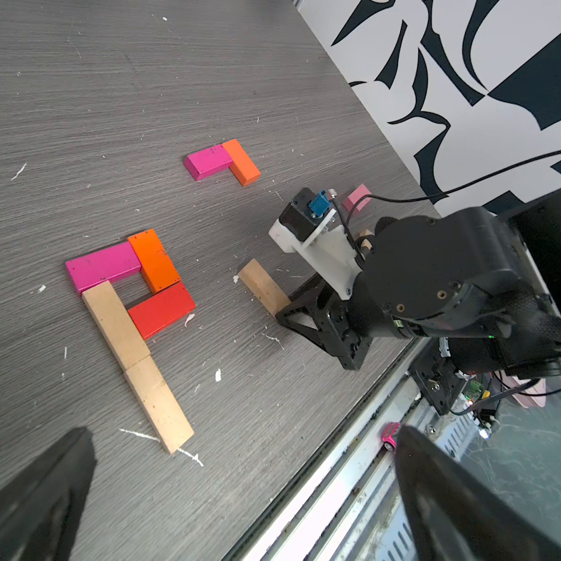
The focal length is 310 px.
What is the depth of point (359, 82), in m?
0.75
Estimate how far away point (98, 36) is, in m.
0.42
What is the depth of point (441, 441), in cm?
39.8
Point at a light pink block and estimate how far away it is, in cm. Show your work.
Position in the image: (111, 263)
Edge pixels: (72, 278), (135, 254)
Size in the image = sqrt((135 - 72)**2 + (278 - 254)**2) = 67 px
True size ~ 5.9 cm
Distance = focal length * true size / size in the image = 310 * 5.9 / 67 = 27.3 cm
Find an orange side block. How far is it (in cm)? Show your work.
Position in the image: (245, 170)
Edge pixels: (225, 142), (253, 181)
Size in the image = sqrt((253 - 225)**2 + (181 - 142)**2) = 48 px
True size ~ 6.4 cm
Distance = focal length * true size / size in the image = 310 * 6.4 / 48 = 41.3 cm
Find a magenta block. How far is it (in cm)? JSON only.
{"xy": [211, 160], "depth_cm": 40.4}
